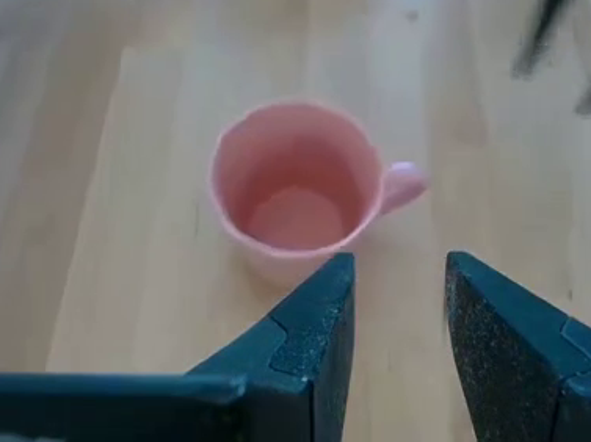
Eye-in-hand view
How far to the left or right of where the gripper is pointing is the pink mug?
left: 1.7 inches
